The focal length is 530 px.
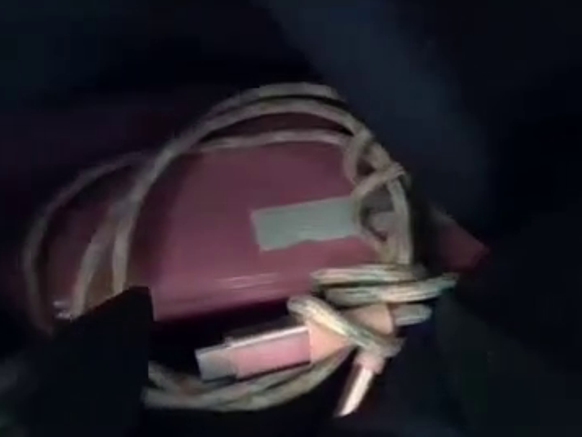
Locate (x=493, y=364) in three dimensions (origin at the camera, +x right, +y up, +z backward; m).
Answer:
(0.032, -0.023, -0.087)

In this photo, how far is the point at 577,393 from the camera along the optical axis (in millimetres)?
69

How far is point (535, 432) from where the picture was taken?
7.7cm

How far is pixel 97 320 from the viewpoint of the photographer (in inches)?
3.28

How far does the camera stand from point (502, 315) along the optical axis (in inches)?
3.60

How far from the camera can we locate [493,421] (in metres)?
0.088

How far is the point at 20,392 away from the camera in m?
0.061

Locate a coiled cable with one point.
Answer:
(330, 320)

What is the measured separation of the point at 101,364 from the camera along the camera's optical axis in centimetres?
7.1

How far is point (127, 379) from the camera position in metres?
0.081

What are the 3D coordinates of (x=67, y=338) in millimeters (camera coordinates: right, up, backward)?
(-33, -17, -74)
